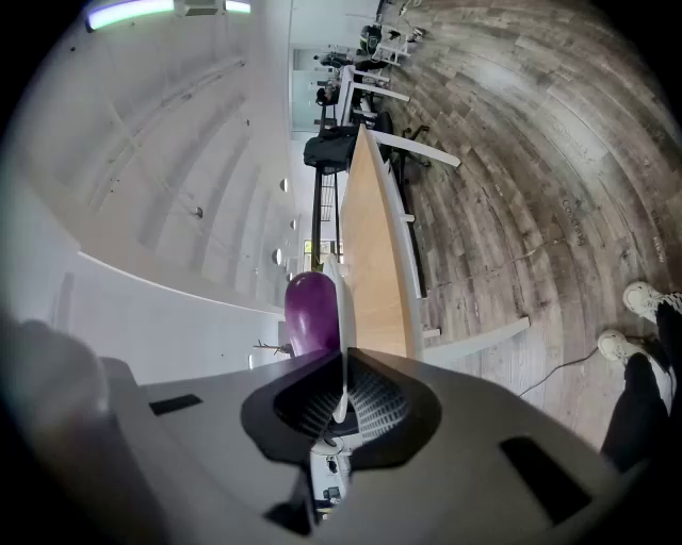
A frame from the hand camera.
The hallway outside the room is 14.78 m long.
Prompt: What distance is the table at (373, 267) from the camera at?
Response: 0.6 meters

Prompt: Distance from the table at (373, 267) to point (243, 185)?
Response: 6.0 meters

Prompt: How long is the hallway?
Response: The hallway is 14.78 m long.

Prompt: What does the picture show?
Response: A sideways fisheye view from a gripper shows a shiny purple object by a wooden-topped table in a white room, with someone's legs and light shoes at the right.

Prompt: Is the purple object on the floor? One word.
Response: No

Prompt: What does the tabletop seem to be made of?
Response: The tabletop seems to be made of light wood.

